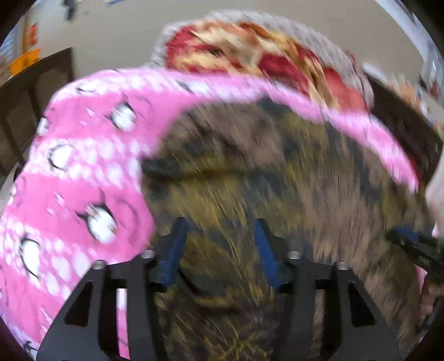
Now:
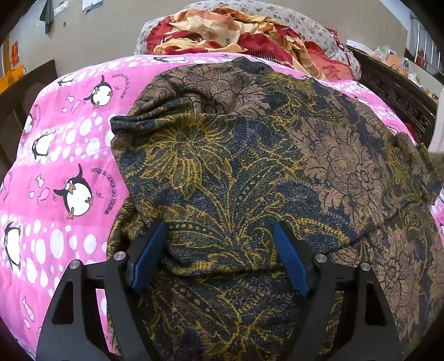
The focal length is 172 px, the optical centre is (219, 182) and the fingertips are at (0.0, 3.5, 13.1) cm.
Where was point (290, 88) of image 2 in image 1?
[305, 135]
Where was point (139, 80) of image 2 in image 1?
[165, 112]
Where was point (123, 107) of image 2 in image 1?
[148, 140]
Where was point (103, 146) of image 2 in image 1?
[126, 176]
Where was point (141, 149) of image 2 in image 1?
[165, 190]
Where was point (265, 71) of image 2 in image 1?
[285, 114]
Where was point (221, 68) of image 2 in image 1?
[244, 108]
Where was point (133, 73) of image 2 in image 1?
[158, 100]
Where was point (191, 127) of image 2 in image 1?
[213, 175]
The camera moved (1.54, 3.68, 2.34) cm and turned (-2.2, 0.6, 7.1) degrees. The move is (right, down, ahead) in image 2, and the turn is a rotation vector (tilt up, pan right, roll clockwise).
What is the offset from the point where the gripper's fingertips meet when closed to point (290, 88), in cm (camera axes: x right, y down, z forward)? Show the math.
Same point in image 1: (305, 135)
Lens distortion: too large to triangulate
Depth by eye ~ 18.4 cm
Right of the camera ~ 9.1 cm
Down from the camera ~ -12.2 cm
Offset = (right, down, depth) - fingertips = (9.1, -12.2, 18.4) - (0.0, 3.5, 13.1) = (9.1, -15.7, 5.3) cm
Would closing now pinch that exact spot? no
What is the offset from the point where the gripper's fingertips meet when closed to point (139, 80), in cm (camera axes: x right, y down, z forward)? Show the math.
Same point in image 1: (165, 112)
Lens distortion: too large to triangulate
Depth by eye ~ 16.8 cm
Right of the camera ~ -9.8 cm
Down from the camera ~ -12.5 cm
Offset = (right, down, depth) - fingertips = (-9.8, -12.5, 16.8) - (0.0, 3.5, 13.1) = (-9.8, -16.0, 3.7) cm
Would closing now pinch that exact spot? no
